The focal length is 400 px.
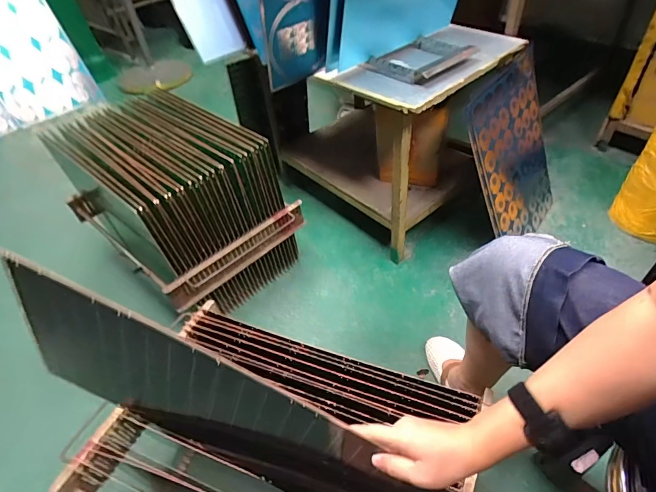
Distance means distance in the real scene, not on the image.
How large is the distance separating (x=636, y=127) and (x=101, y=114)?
5.899 feet

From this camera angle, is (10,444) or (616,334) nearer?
(616,334)

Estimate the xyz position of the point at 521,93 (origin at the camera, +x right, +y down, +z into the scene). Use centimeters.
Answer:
(53.3, -41.3, 107.7)

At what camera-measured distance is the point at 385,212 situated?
1.075 meters

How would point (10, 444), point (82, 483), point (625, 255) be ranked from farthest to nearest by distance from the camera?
point (625, 255), point (10, 444), point (82, 483)

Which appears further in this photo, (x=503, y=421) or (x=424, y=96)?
(x=424, y=96)

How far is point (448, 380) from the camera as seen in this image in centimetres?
81.2

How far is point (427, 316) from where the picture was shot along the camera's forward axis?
1003 millimetres

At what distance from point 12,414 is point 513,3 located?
1574 mm

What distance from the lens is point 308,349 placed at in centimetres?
71.3

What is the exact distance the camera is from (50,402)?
0.922 meters

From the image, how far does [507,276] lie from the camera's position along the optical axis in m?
0.518

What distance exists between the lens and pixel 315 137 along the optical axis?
53.58 inches

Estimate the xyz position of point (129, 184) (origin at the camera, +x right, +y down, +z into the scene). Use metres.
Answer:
(-0.385, -0.116, 0.840)

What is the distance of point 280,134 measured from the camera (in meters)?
1.315

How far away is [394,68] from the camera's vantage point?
2.860ft

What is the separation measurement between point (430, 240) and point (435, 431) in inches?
33.21

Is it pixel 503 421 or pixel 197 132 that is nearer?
pixel 503 421

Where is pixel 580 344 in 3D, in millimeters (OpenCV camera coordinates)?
(229, 89, 330)

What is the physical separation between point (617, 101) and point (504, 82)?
73.0 cm

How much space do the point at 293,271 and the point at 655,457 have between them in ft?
2.964

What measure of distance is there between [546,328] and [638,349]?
0.194 m

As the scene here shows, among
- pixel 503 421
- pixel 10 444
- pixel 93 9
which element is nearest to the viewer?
pixel 503 421
